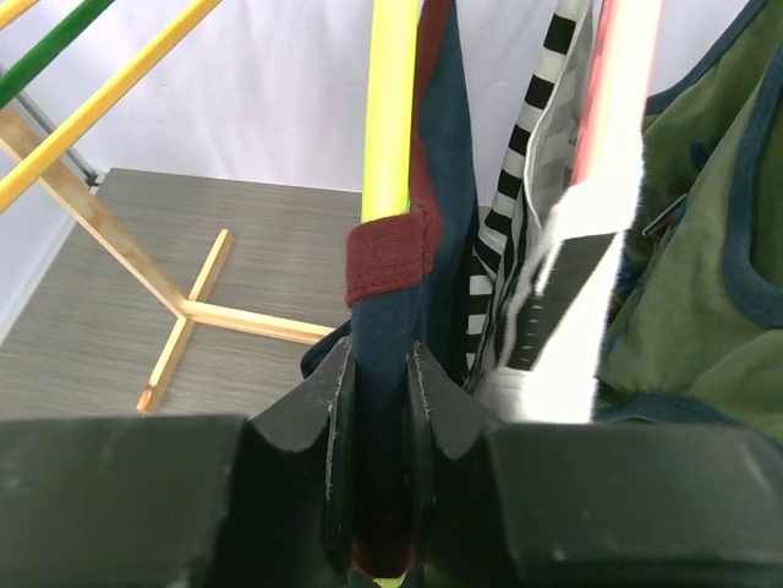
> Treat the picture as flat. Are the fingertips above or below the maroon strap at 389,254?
below
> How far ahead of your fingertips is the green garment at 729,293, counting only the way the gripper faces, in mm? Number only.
82
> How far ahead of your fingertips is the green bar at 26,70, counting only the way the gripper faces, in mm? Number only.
235
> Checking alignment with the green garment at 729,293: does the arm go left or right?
right
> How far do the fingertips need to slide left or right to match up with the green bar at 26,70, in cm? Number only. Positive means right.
-24
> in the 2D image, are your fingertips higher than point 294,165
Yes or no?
no
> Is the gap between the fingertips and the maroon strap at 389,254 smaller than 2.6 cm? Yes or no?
no
